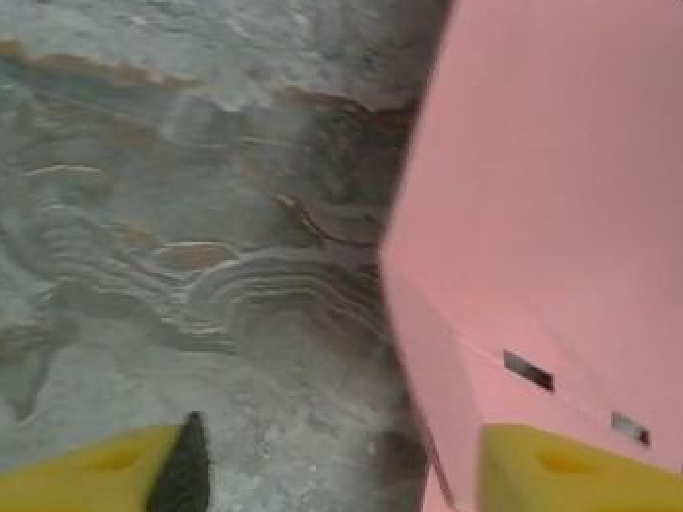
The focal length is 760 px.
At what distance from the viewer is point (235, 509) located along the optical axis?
0.498 ft

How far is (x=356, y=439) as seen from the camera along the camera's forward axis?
16.8cm

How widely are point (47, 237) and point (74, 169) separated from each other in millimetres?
14

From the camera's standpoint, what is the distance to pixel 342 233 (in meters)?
0.17

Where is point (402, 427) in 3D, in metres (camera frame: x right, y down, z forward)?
(0.014, 0.038, 0.175)

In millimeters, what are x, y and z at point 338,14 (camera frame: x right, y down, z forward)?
(-1, -58, 178)

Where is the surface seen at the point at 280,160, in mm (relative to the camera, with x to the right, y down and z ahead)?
(-13, -21, 165)

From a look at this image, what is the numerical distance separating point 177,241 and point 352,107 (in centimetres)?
5.4

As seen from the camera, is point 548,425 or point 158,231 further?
point 548,425

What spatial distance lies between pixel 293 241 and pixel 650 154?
126 mm

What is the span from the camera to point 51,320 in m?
0.14

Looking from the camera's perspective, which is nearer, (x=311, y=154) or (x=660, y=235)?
(x=311, y=154)

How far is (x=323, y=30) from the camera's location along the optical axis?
0.575 ft

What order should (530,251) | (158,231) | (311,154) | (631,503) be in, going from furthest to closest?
(530,251) → (311,154) → (158,231) → (631,503)

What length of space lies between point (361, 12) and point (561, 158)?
0.221ft

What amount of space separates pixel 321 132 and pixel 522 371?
0.245 ft

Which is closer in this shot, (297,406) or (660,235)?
(297,406)

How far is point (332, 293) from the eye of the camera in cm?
16.9

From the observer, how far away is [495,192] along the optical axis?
187mm

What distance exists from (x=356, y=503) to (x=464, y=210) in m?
0.07

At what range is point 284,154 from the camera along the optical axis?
166 millimetres

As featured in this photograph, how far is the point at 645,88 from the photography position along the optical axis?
0.23 meters

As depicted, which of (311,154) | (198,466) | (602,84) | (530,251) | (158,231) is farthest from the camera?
(602,84)
